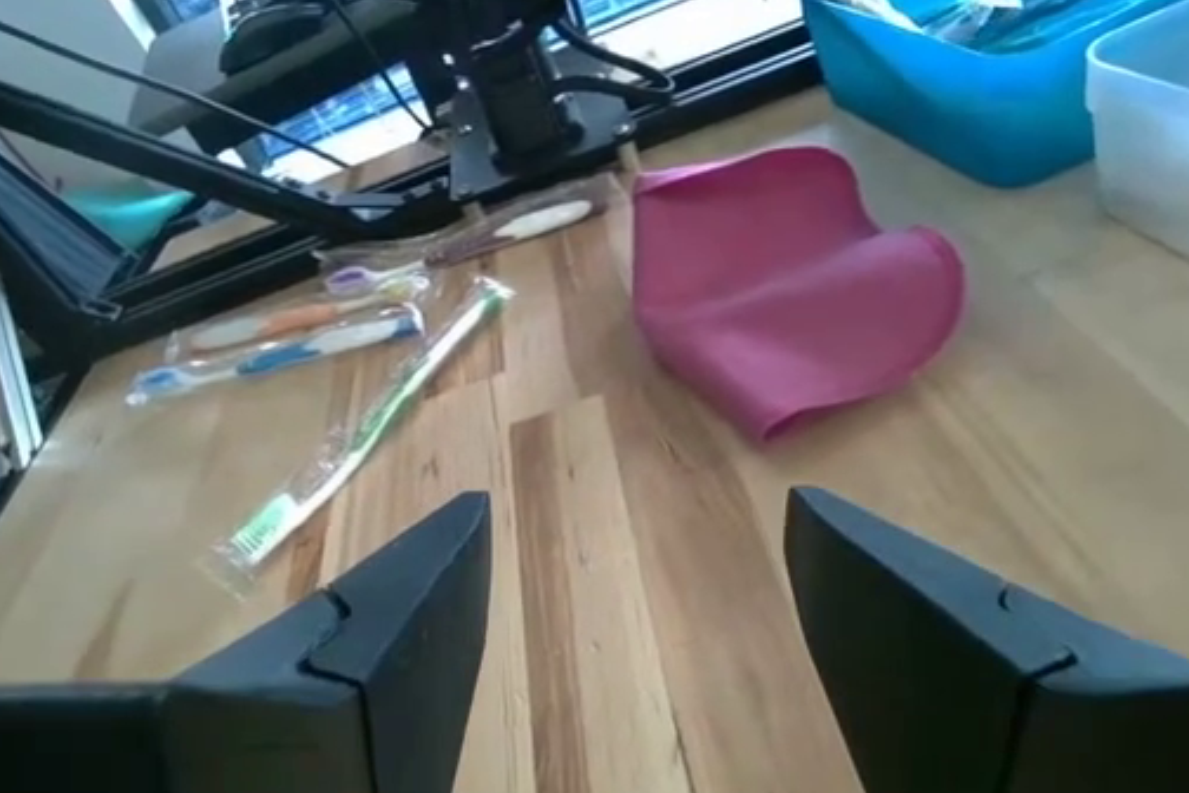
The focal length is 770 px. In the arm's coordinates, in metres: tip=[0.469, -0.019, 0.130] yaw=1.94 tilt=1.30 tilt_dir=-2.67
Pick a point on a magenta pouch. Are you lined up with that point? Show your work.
Magenta pouch: pixel (800, 279)
Spot straight below the gripper: below the picture
Error right in the picture ≈ 0.048 m
Error up in the picture ≈ 0.199 m
Picture right, in the arm's axes = (cos(yaw), sin(yaw)) = (cos(1.94), sin(1.94)) = (-0.361, 0.933)
Picture up, in the arm's axes = (-sin(yaw), cos(yaw)) = (-0.933, -0.361)
Move = error right · picture right + error up · picture up = 0.048 · (-0.361, 0.933) + 0.199 · (-0.933, -0.361) = (-0.203, -0.027) m
Goal = tip + move = (0.469, -0.019) + (-0.203, -0.027) = (0.266, -0.046) m
Length of the move = √((-0.203)² + (-0.027)²) = 0.205 m
Lined up (within 0.02 m)? 0.205 ≥ 0.02, so no
